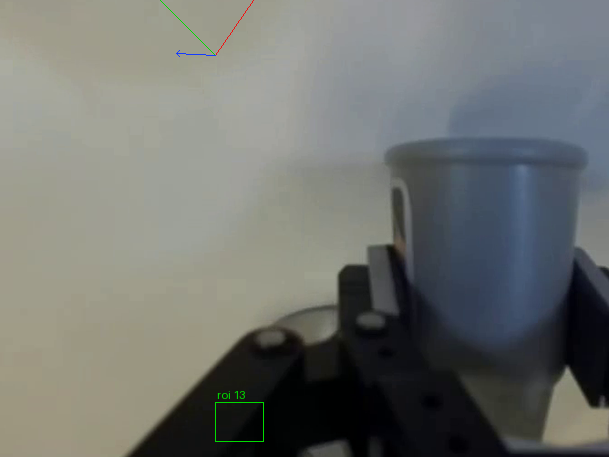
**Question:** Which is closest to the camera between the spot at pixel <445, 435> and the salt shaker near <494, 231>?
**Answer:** the spot at pixel <445, 435>

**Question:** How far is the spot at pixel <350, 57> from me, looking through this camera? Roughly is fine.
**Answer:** about 168 millimeters

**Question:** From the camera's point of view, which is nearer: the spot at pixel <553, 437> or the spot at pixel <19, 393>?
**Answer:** the spot at pixel <553, 437>

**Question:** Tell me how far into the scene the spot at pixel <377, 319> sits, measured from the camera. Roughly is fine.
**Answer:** about 127 millimeters

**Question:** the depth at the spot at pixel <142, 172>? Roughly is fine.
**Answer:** about 212 millimeters

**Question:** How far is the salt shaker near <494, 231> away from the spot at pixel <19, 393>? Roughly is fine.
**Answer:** about 296 millimeters

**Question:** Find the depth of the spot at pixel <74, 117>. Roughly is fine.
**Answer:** about 200 millimeters

